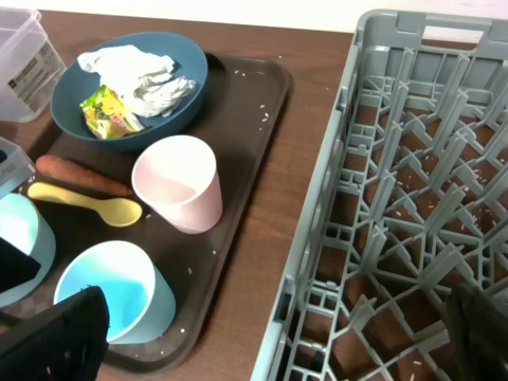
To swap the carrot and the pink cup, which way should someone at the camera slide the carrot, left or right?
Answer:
right
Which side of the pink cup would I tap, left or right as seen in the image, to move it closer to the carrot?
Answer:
right
